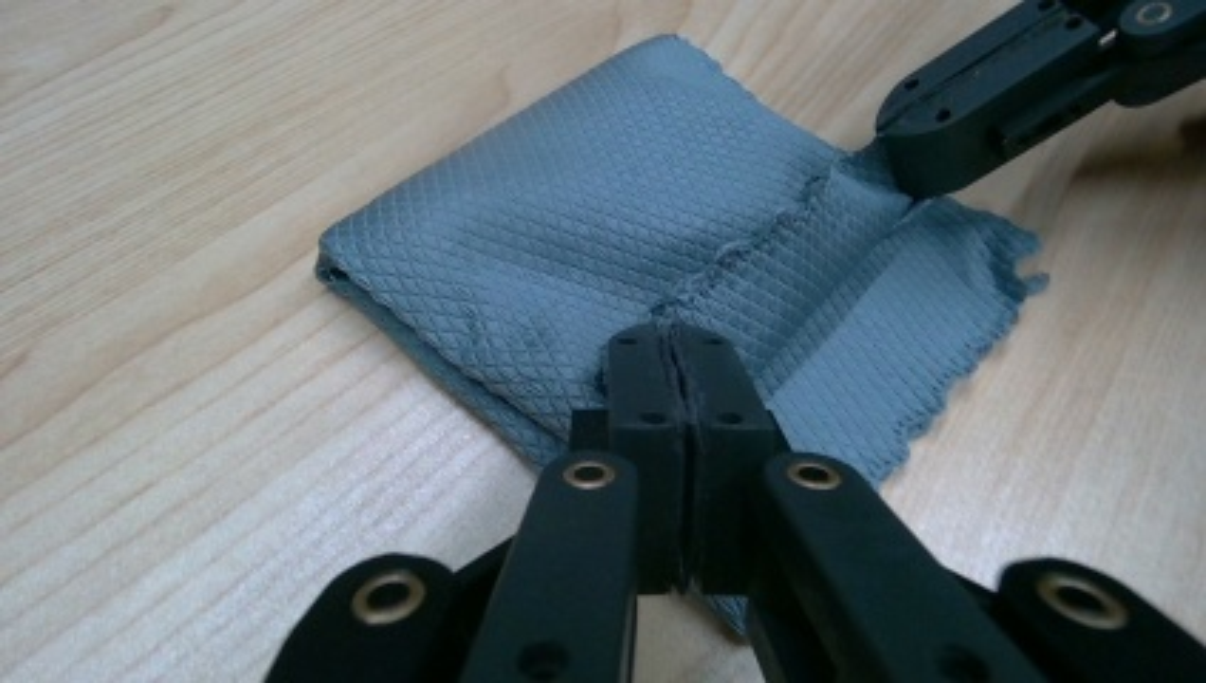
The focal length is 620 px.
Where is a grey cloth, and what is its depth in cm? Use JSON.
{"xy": [647, 206], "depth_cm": 11.6}
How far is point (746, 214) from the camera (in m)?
0.12
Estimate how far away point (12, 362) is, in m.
0.12
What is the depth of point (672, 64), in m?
0.16
